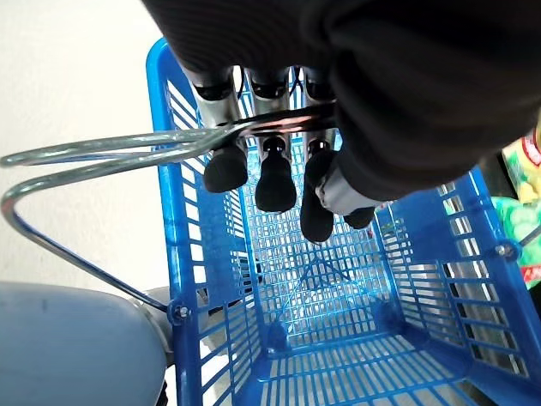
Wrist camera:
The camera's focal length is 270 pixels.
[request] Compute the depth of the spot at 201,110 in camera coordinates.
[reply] ~12.6 centimeters
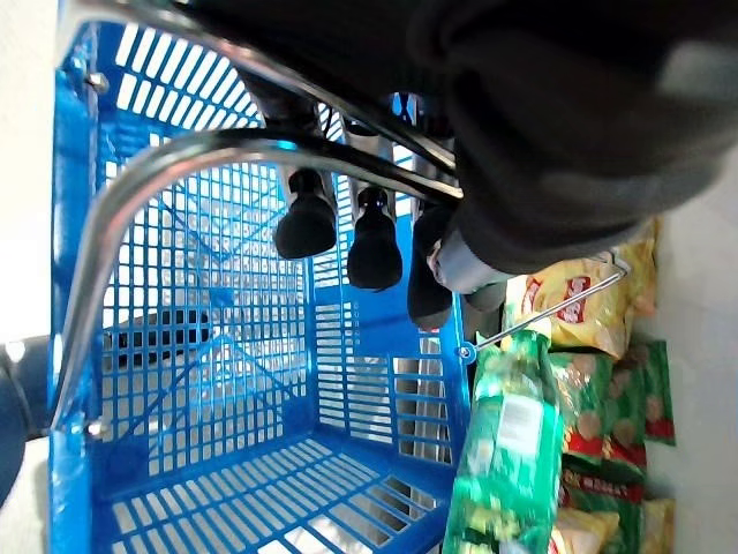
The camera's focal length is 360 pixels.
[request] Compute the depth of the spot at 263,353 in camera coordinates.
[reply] ~42.6 centimeters
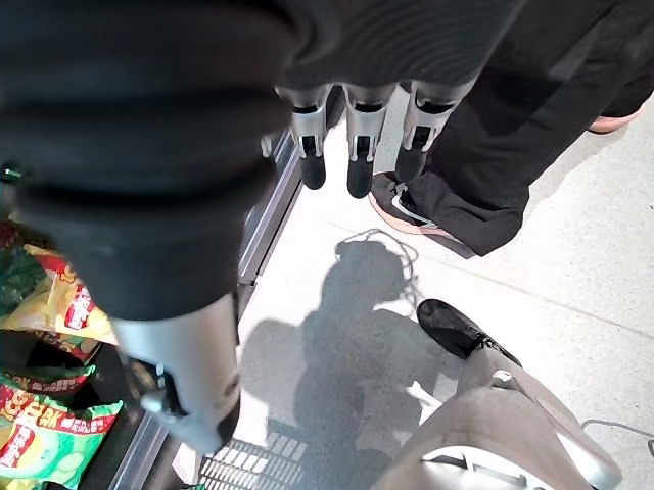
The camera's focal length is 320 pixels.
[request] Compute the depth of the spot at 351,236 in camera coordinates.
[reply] ~67.7 centimeters
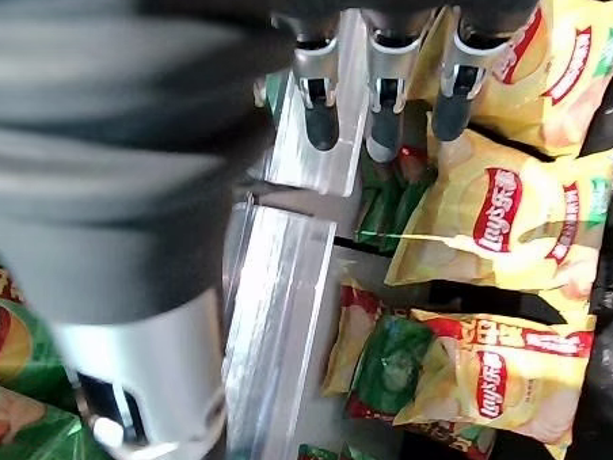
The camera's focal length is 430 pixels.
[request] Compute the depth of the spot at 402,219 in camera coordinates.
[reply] ~51.9 centimeters
